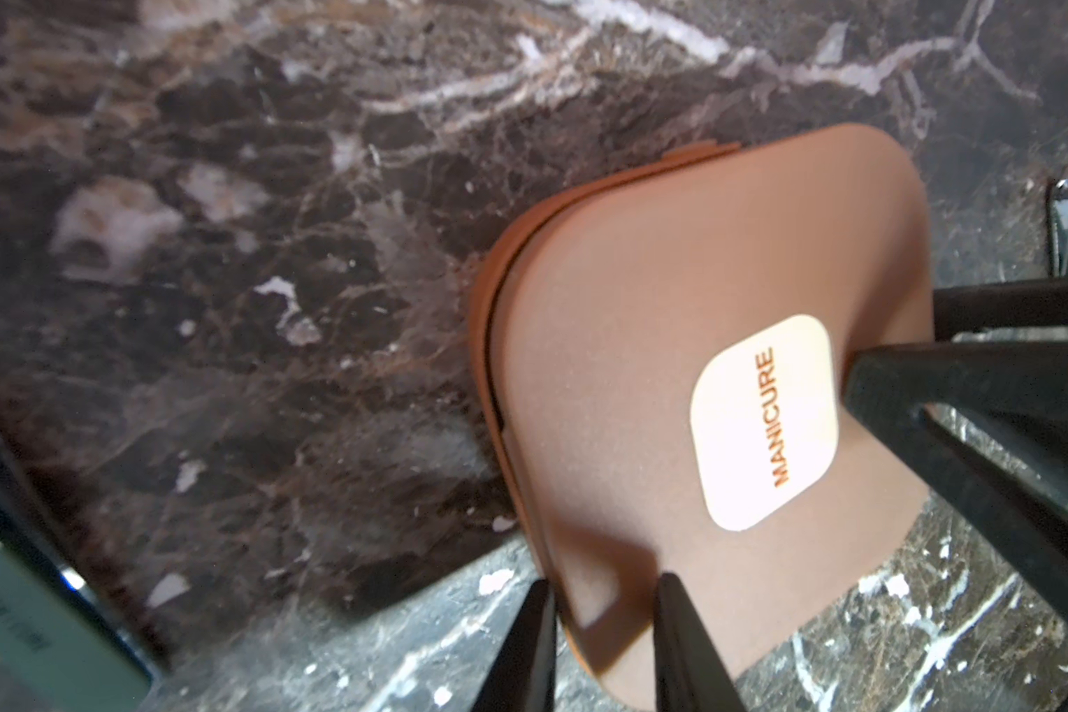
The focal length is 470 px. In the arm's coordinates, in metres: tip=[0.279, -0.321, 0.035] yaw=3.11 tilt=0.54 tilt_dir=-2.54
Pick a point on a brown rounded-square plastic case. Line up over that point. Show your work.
Brown rounded-square plastic case: at (658, 266)
Spot straight below the gripper: (602, 600)
Gap right in the image ~ 0.007 m
Gap up in the image ~ 0.063 m
Image right, in the arm's axes = (cos(yaw), sin(yaw)) = (cos(3.11), sin(3.11)) = (-1.000, 0.032)
Image up, in the arm's axes = (-sin(yaw), cos(yaw)) = (-0.032, -1.000)
Move = gap right * image right + gap up * image up = 0.007 * (-1.000, 0.032) + 0.063 * (-0.032, -1.000) = (-0.009, -0.063) m
New position = tip + move = (0.279, -0.321) + (-0.009, -0.063) = (0.270, -0.384) m
Distance to move = sqrt((-0.009)**2 + (-0.063)**2) = 0.064 m
Already lined up (within 0.02 m)? 0.064 >= 0.02, so no
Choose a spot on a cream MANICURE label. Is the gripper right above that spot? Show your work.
Cream MANICURE label: at (765, 394)
Spot straight below the gripper: (602, 600)
Gap right in the image ~ 0.035 m
Gap up in the image ~ 0.037 m
Image right, in the arm's axes = (cos(yaw), sin(yaw)) = (cos(3.11), sin(3.11)) = (-1.000, 0.032)
Image up, in the arm's axes = (-sin(yaw), cos(yaw)) = (-0.032, -1.000)
Move = gap right * image right + gap up * image up = 0.035 * (-1.000, 0.032) + 0.037 * (-0.032, -1.000) = (-0.036, -0.036) m
New position = tip + move = (0.279, -0.321) + (-0.036, -0.036) = (0.243, -0.357) m
Distance to move = sqrt((-0.036)**2 + (-0.036)**2) = 0.051 m
Lined up (within 0.02 m)? 0.051 >= 0.02, so no
